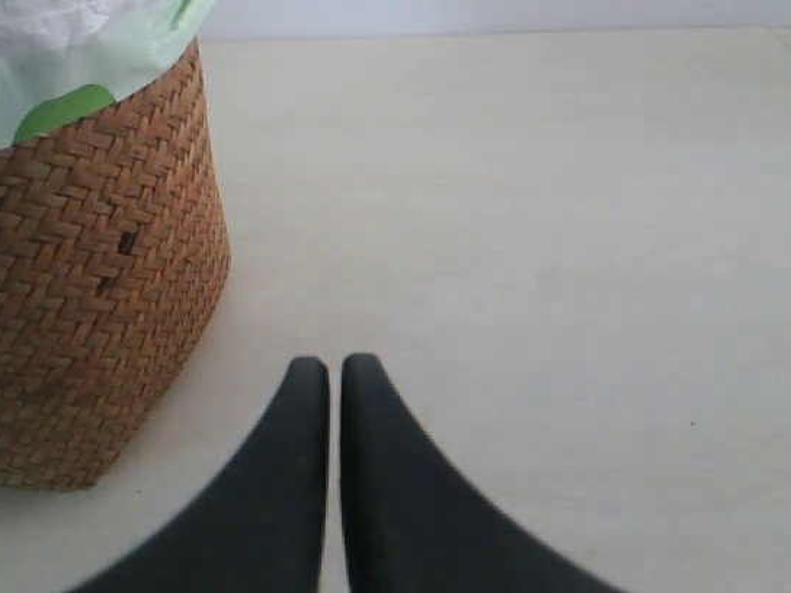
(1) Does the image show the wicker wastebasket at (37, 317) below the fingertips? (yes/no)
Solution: No.
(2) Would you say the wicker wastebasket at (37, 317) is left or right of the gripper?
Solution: To bring the tool in line with the wicker wastebasket at (37, 317), nudge it left.
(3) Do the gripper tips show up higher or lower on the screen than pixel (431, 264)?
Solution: In the photo, the gripper tips appear lower than pixel (431, 264).
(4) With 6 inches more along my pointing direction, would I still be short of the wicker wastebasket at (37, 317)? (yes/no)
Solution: no
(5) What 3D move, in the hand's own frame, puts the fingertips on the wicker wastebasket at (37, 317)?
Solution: In the end effector's own frame, reaching the wicker wastebasket at (37, 317) takes a move of 4.0 inches left, 1.8 inches down and 4.6 inches forward.
